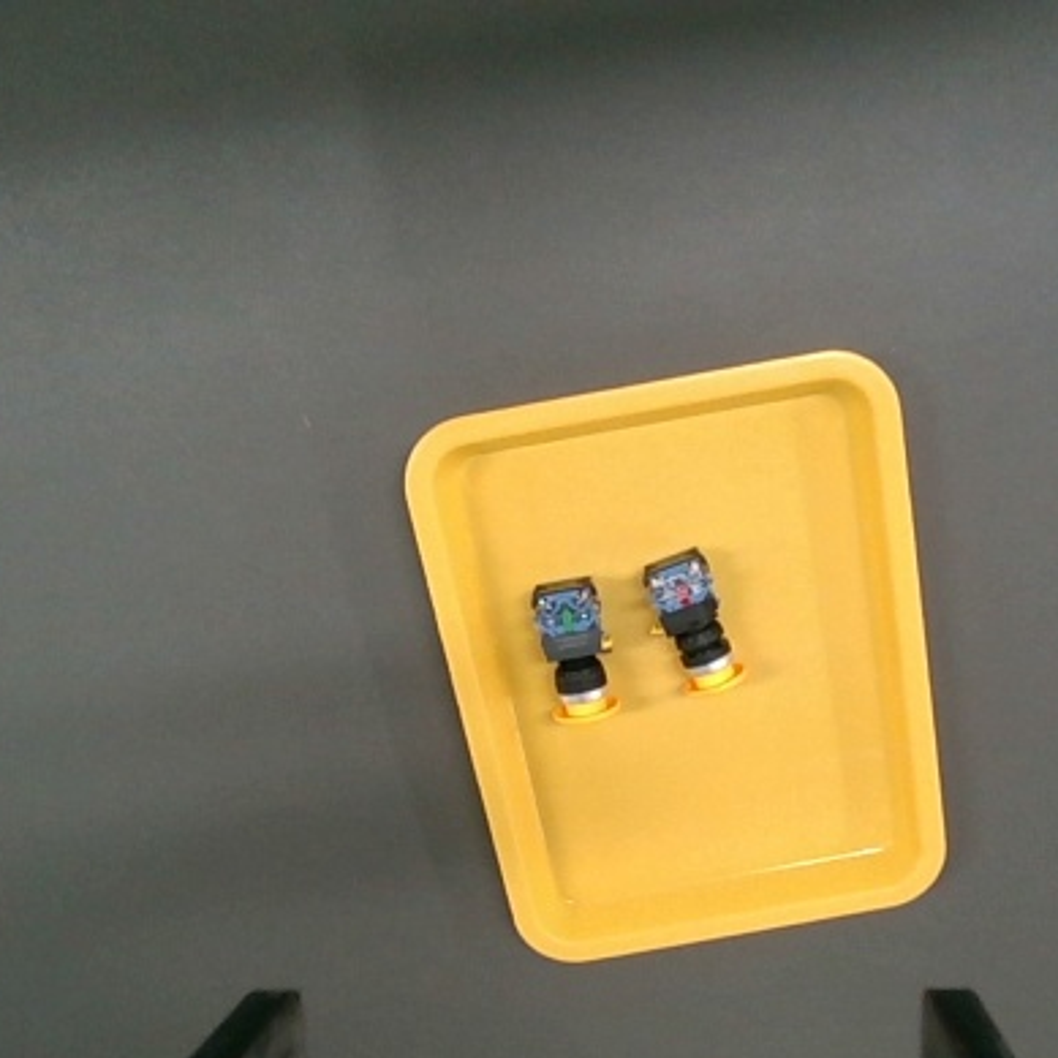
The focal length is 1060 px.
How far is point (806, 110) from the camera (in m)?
0.534
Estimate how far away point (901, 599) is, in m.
0.586
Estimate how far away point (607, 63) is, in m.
0.525
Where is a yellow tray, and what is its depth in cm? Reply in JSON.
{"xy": [768, 803], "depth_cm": 65.0}
